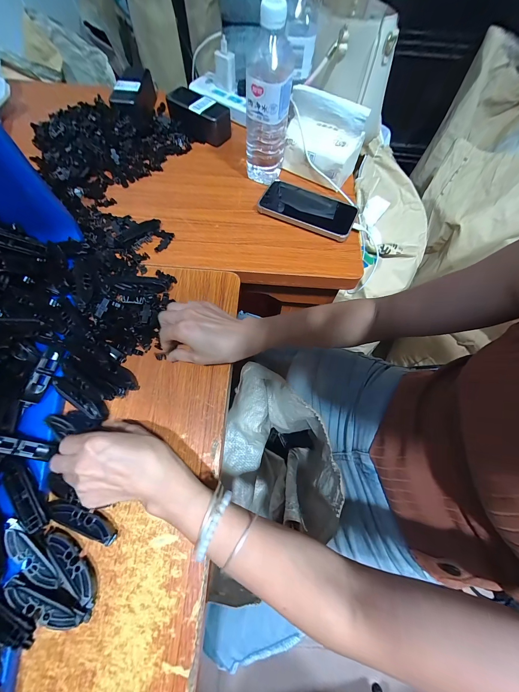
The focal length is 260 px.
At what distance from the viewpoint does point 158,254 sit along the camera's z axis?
41.8 centimetres

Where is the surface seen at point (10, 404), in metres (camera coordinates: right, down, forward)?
(-0.288, 0.068, 0.297)

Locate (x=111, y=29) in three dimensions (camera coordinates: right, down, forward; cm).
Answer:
(-61.6, -132.1, 107.4)

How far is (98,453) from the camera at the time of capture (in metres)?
0.237

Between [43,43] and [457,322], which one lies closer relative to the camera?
[457,322]

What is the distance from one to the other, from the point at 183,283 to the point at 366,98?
1.670ft

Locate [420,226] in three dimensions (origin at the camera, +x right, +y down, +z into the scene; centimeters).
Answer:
(39.3, -29.1, 62.8)

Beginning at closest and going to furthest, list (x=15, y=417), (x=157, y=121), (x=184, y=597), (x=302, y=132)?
(x=184, y=597), (x=15, y=417), (x=302, y=132), (x=157, y=121)

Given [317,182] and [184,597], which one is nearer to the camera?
[184,597]

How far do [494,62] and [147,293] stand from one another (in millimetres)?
1190

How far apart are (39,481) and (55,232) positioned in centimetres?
32.9

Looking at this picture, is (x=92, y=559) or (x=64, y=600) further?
(x=92, y=559)

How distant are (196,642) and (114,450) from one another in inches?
7.95

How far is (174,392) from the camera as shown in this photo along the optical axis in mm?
338

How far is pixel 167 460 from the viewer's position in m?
0.254

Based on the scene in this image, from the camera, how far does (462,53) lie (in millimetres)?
876

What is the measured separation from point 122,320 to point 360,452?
38.4cm

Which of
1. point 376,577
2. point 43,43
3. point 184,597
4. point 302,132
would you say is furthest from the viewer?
point 43,43

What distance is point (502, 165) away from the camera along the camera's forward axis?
719 millimetres

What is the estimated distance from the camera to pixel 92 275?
14.19 inches

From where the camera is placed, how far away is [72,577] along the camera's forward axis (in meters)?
0.250

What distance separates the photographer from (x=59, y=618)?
23.7 centimetres

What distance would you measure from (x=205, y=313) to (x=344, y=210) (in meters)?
0.342
